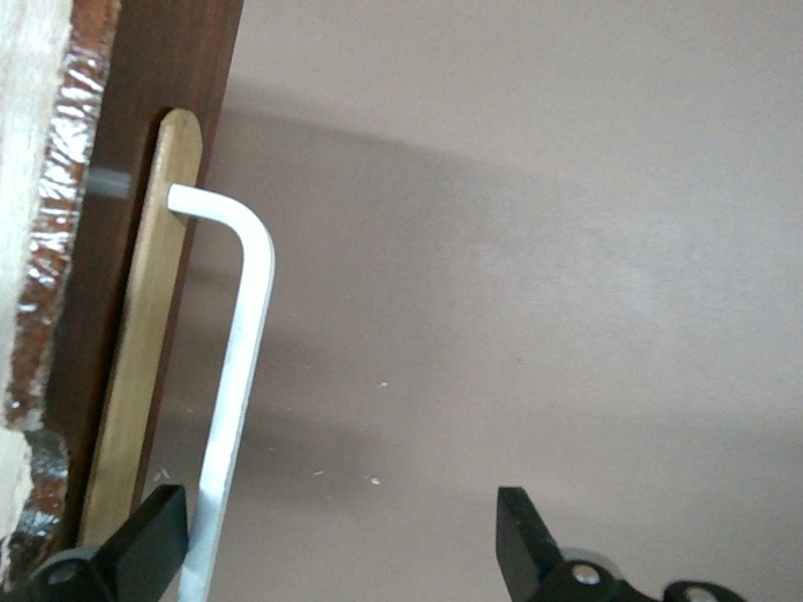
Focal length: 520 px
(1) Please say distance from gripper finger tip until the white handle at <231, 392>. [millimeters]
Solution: 55 mm
